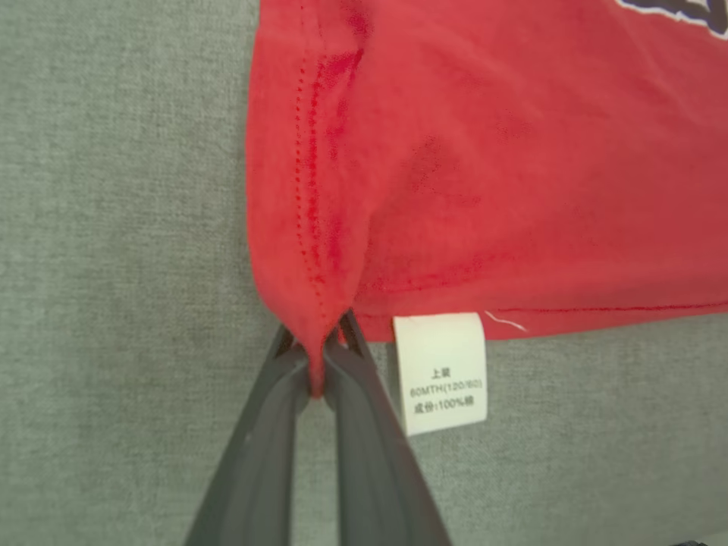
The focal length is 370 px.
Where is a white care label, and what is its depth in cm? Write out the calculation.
Position in the image: (440, 340)
Opposite edges: (437, 314), (448, 427)
Size in pixels = sqrt((448 - 437)^2 + (427 - 314)^2) = 114 px
Real size ≈ 3.1 cm
Distance = focal length * real size / size in pixels = 370 * 3.1 / 114 = 10.1 cm
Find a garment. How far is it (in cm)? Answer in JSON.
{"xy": [524, 158], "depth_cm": 11.7}
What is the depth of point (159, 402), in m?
0.091
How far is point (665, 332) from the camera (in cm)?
11.8
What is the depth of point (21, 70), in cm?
9.0
